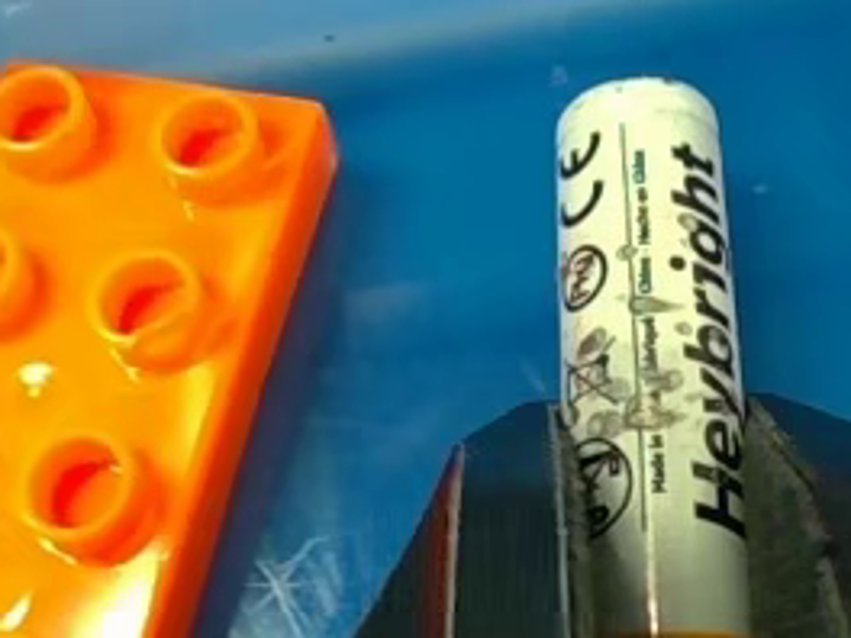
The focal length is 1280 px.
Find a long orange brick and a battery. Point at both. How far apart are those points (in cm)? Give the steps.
Long orange brick: at (30, 433), depth: about 9.8 cm
Battery: at (649, 359), depth: about 9.7 cm
Gap across the image: about 4.8 cm
Depth gap = 9.8 - 9.7 = 0.1 cm
Total distance = sqrt(gap across the image^2 + depth gap^2) = sqrt(4.8^2 + 0.1^2) = 4.8 cm
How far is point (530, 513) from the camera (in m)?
0.079
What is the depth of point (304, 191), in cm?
11.0
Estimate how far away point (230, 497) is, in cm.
10.5
